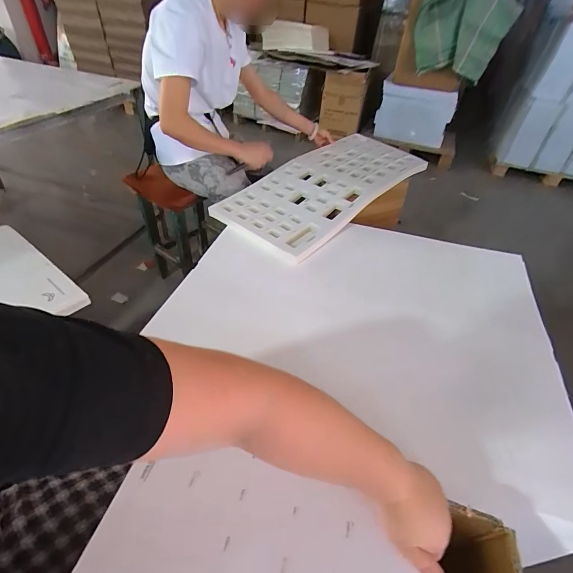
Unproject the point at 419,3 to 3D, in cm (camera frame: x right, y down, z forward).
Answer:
(78.0, -166.0, 197.1)

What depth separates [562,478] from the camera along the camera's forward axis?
57.0 cm

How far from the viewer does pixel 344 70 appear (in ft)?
8.034

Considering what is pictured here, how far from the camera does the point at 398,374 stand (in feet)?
2.217

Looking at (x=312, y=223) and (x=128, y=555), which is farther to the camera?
(x=312, y=223)

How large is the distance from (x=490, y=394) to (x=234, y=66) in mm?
1303

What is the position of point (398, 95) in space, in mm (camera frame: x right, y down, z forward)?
(814, -1392, 2451)

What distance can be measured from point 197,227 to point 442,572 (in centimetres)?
148.3

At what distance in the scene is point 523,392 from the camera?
0.646 meters

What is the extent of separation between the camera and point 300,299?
851mm

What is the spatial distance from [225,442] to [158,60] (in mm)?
1124

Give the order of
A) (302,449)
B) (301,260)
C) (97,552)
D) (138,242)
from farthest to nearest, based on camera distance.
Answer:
(138,242)
(301,260)
(97,552)
(302,449)

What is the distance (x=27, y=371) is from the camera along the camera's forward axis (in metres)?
0.208

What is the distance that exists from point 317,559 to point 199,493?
0.154 meters

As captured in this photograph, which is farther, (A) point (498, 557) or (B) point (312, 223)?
(B) point (312, 223)

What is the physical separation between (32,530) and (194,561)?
0.206 metres

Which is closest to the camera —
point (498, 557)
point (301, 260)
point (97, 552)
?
point (97, 552)

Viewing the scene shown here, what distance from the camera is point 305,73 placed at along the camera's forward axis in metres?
2.508

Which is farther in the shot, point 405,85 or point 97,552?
point 405,85

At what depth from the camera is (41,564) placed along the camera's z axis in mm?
389

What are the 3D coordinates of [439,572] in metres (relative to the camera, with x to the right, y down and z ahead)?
(0.163, 0.304, 0.357)

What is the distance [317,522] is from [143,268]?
4.698ft

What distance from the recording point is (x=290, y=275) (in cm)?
87.4
